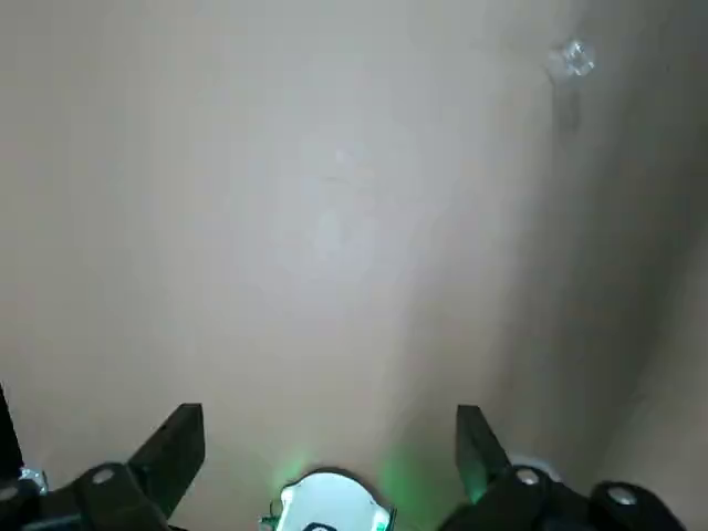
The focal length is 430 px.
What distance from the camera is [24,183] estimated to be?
624 millimetres

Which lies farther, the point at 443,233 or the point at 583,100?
the point at 443,233

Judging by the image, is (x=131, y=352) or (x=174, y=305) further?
(x=131, y=352)

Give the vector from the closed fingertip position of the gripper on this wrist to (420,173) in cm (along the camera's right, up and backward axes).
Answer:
(8.5, 16.7, -35.2)

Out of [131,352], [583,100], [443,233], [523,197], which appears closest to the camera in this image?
[583,100]

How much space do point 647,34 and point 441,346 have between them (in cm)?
41.1

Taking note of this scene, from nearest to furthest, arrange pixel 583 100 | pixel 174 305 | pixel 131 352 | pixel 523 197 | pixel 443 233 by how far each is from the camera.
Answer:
1. pixel 583 100
2. pixel 523 197
3. pixel 443 233
4. pixel 174 305
5. pixel 131 352

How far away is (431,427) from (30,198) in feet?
2.261

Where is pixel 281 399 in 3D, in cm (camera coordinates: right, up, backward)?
(-11.8, -20.3, -67.9)

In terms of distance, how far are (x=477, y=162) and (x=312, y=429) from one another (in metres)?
0.476

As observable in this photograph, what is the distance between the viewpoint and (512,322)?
0.553m

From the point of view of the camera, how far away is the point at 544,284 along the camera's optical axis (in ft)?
1.731

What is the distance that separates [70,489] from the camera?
9.7 cm

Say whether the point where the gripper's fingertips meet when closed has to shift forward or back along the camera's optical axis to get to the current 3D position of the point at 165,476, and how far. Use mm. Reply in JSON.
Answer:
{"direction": "back", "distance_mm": 44}

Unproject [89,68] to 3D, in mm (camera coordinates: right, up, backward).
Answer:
(-340, 260, -542)

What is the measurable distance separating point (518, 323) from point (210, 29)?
1.699ft

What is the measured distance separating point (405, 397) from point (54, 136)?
0.615 metres

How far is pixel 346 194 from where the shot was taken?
1.756 ft

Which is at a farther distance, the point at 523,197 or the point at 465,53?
the point at 523,197

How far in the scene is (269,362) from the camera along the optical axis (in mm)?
655

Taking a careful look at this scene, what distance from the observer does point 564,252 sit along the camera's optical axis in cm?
50.9

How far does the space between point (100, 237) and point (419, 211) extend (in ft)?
1.546

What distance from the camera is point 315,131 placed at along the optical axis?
0.514m

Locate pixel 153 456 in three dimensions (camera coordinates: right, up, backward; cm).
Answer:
(-5.1, -4.7, -10.7)

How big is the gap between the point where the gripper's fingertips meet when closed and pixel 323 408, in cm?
53.9

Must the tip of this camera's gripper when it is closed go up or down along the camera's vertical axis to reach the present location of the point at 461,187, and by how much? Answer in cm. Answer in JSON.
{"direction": "up", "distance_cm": 15.0}

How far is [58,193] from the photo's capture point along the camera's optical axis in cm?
61.9
